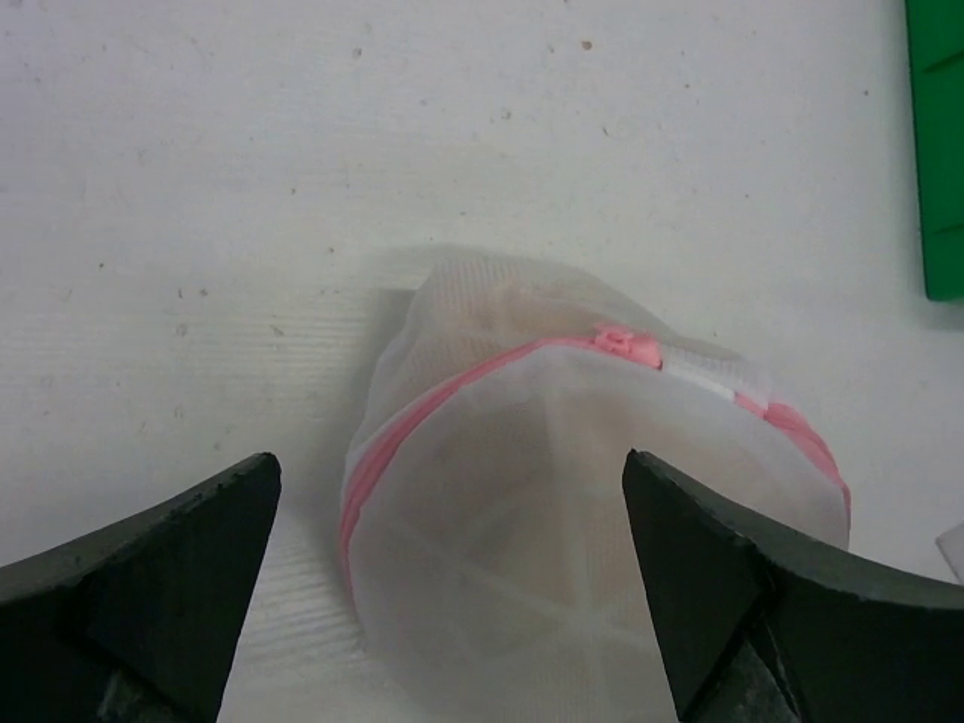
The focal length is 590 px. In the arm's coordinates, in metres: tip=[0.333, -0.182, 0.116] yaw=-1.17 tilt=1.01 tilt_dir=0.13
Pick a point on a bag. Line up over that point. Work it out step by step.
Bag: pixel (520, 383)
Where the gripper would land: (417, 457)
Error right in the image: about 0.026 m
Error up in the image: about 0.023 m
Image right, in the arm's axes = (cos(yaw), sin(yaw)) = (cos(-1.17), sin(-1.17)) = (0.390, -0.921)
Image up, in the arm's axes = (-sin(yaw), cos(yaw)) = (0.921, 0.390)
Move = error right * image right + error up * image up = 0.026 * (0.390, -0.921) + 0.023 * (0.921, 0.390) = (0.031, -0.015) m
New position = tip + move = (0.333, -0.182) + (0.031, -0.015) = (0.364, -0.197) m
Distance to move = sqrt(0.031^2 + (-0.015)^2) = 0.034 m
Lined up before the move (within 0.02 m)? 0.034 >= 0.02, so no
